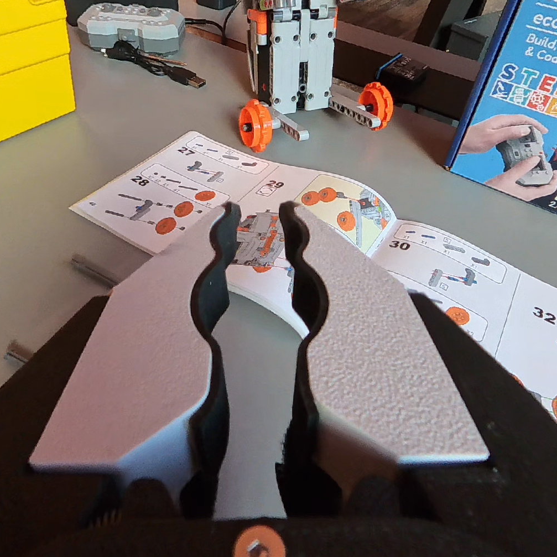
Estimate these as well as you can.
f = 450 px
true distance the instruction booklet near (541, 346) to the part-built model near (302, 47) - 27.6 cm
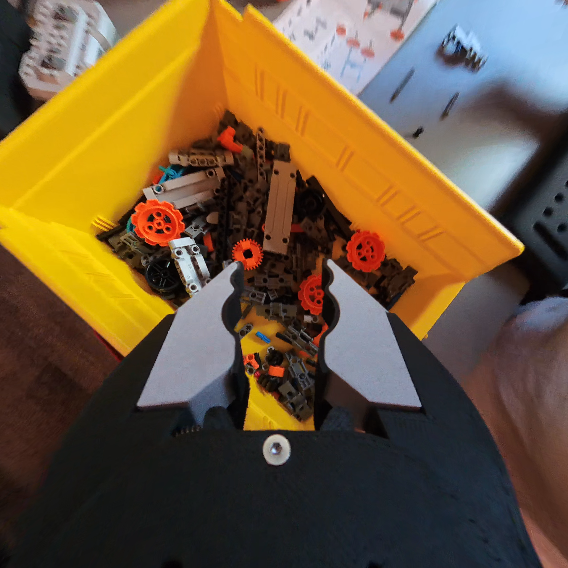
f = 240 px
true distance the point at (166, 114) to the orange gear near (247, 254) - 13.2 cm
